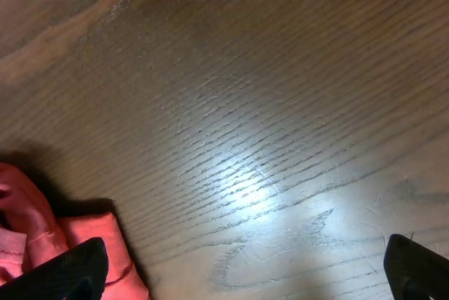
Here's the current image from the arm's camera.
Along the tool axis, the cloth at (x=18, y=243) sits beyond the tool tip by 7.3 cm.
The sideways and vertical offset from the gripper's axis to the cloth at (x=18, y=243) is 15.1 cm left and 6.0 cm down.
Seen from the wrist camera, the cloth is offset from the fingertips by 15.1 cm left.
